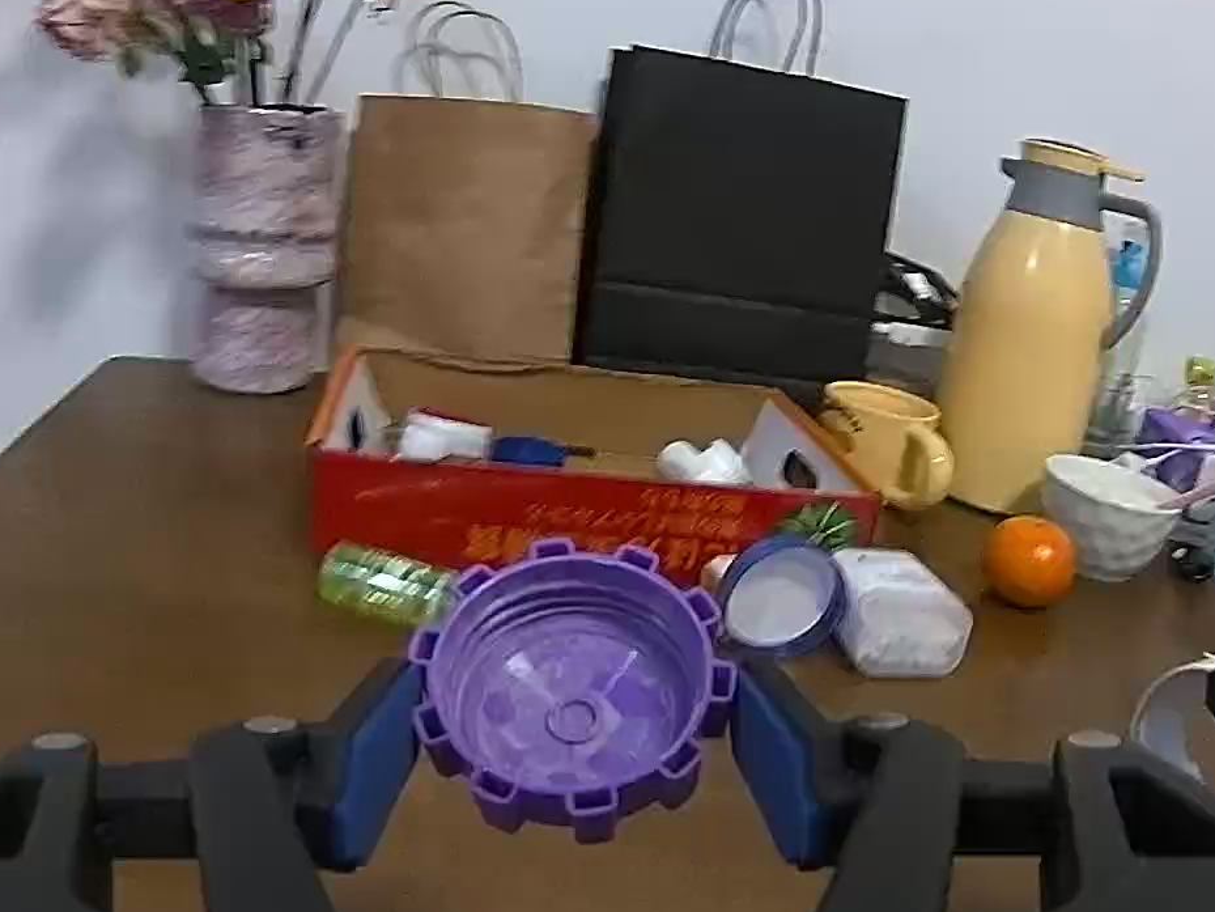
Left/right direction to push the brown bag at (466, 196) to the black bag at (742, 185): right.
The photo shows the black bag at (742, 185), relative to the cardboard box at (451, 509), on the right.
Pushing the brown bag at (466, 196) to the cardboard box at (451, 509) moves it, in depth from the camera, closer
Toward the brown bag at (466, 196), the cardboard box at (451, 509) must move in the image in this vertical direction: up.
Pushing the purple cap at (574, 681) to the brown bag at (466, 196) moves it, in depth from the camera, farther
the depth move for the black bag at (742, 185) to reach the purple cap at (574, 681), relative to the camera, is closer
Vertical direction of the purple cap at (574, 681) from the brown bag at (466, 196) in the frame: down
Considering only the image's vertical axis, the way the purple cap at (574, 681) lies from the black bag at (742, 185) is down.
